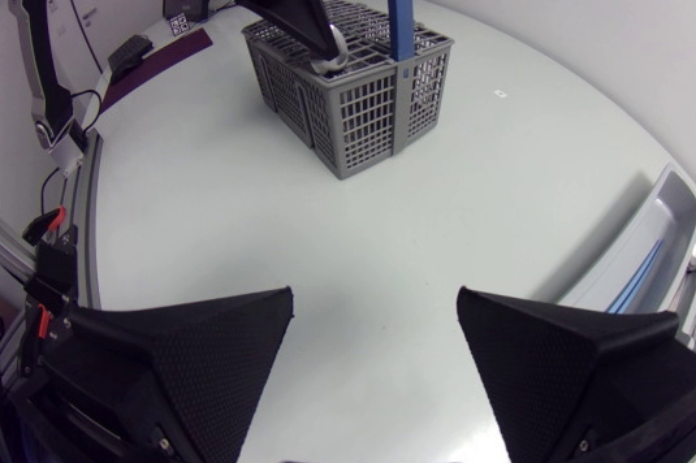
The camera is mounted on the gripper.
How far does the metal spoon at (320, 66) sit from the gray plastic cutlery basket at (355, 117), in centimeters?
5.6 cm.
